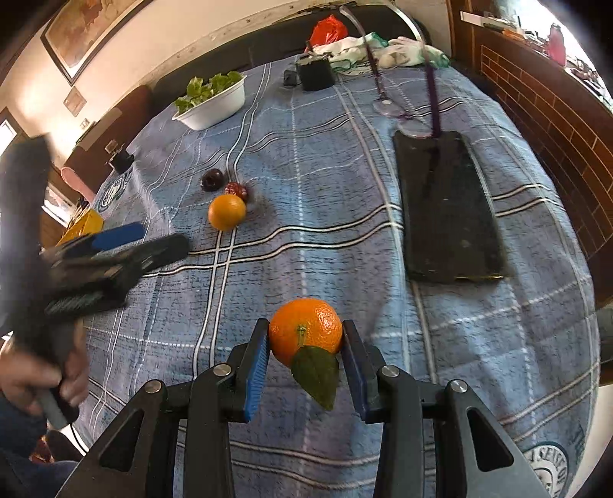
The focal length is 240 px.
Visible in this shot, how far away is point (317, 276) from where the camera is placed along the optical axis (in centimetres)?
16.0

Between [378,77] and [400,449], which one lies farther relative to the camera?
[378,77]

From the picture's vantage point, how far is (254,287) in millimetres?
173

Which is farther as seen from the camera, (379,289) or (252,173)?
(252,173)

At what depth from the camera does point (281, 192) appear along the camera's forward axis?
0.207 meters

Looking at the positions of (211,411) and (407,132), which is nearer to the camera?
(211,411)

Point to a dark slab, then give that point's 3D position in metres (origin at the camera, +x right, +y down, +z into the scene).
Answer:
(444, 207), at (0.105, -0.042, 0.148)

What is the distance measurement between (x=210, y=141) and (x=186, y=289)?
0.244 meters

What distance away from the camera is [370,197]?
173 mm

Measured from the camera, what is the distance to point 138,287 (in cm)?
22.0

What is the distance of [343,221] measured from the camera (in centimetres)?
17.6

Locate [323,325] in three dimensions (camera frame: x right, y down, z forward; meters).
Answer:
(0.009, 0.027, 0.103)

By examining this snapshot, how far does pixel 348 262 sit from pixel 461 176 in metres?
0.125

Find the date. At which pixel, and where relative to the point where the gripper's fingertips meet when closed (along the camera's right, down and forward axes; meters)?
(211, 181), offset (-0.104, -0.131, 0.111)

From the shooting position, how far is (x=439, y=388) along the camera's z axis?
0.222 feet

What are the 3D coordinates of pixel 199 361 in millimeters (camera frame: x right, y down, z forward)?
(-77, 73, 154)

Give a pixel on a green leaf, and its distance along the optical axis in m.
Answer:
[315,373], 0.091 m

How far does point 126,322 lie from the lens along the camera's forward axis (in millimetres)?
203

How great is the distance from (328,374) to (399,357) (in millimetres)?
50

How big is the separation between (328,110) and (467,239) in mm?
237
